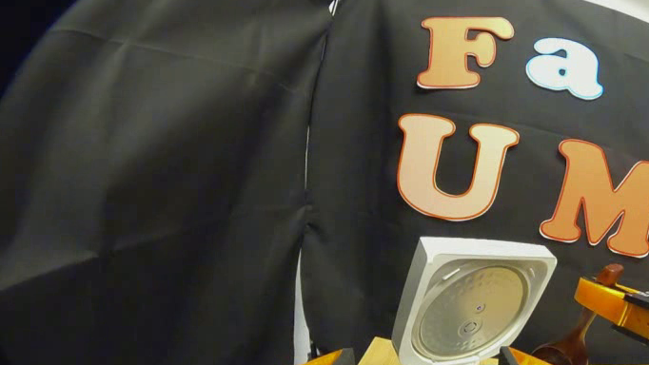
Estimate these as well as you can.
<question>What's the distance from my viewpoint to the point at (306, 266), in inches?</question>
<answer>Roughly 37.6 inches.</answer>
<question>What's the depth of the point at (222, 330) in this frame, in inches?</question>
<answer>25.6 inches or so.</answer>
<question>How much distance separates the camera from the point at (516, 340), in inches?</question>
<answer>It's 24.1 inches away.</answer>
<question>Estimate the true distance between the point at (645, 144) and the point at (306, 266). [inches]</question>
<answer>The distance is about 44.4 inches.</answer>
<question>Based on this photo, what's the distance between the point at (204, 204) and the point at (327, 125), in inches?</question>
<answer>It's about 19.0 inches.</answer>
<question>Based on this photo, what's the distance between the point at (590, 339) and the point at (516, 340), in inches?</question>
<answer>Straight line: 9.3 inches.</answer>
